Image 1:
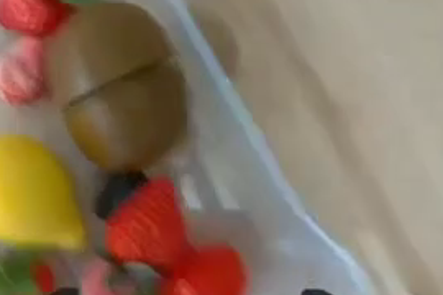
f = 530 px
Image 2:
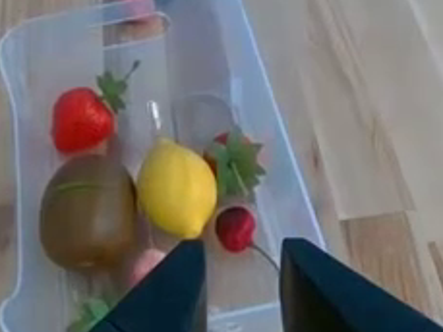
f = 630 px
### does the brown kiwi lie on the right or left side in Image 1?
left

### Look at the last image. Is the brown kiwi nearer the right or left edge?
left

